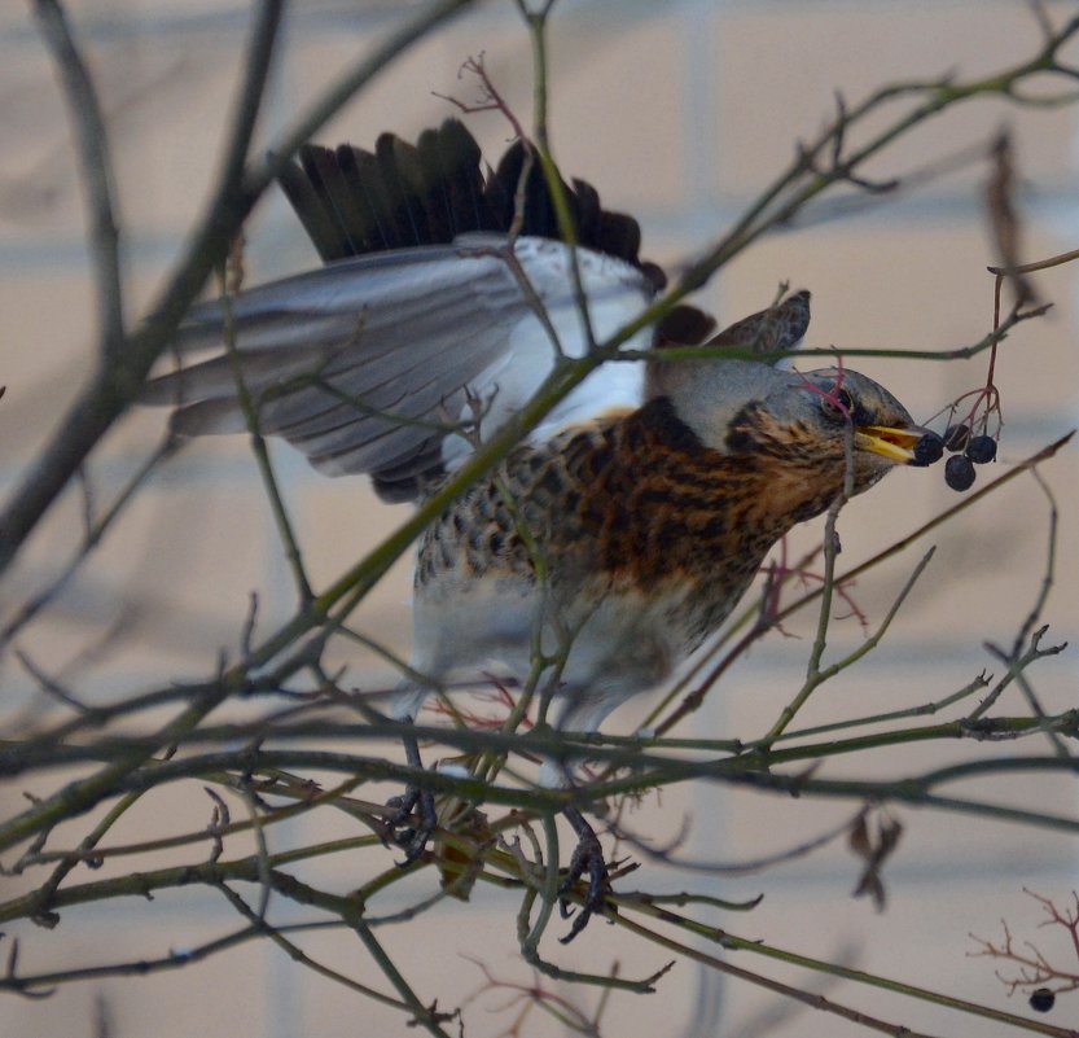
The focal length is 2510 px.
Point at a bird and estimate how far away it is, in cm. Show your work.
Position in the image: (584, 474)
Edges: (280, 183), (740, 591)
Span in the image = √((740 − 280)² + (591 − 183)²) = 615 px
Actual span ≈ 14.3 cm
Depth = focal length × actual span / span in the image = 2510 × 14.3 / 615 = 58.4 cm
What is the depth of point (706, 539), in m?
0.589
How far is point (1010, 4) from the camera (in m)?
0.780
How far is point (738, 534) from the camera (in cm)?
58.7
